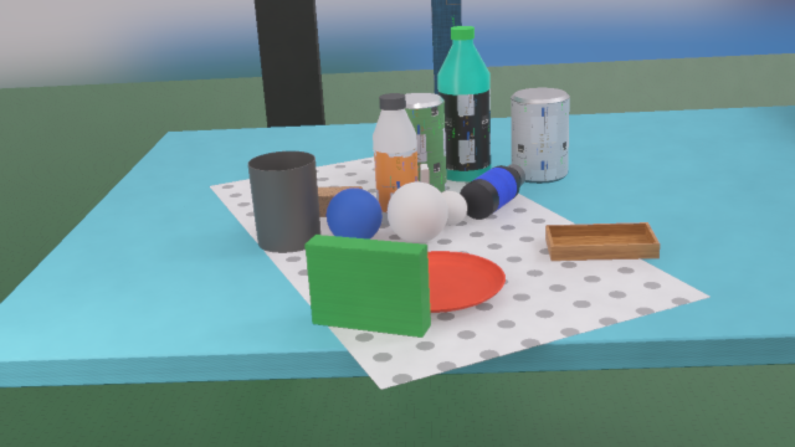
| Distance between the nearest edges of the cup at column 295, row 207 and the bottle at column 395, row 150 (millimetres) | 74 millimetres |
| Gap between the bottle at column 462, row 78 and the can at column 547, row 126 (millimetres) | 27 millimetres |
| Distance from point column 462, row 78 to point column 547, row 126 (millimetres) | 121 millimetres |
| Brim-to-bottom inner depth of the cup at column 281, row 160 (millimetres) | 88 millimetres |
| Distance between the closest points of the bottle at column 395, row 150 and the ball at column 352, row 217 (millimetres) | 28 millimetres |
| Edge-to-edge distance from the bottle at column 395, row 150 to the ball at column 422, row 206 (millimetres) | 19 millimetres |
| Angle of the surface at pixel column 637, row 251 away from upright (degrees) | 2 degrees |
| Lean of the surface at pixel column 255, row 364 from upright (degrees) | 0 degrees |
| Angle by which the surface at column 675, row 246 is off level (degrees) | 0 degrees |
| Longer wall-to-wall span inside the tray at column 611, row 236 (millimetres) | 104 millimetres |
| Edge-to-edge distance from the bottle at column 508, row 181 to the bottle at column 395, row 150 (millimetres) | 47 millimetres |
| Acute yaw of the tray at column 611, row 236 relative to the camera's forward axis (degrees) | 86 degrees |
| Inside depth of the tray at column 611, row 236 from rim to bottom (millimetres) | 13 millimetres |
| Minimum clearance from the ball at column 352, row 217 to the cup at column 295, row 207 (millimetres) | 10 millimetres |
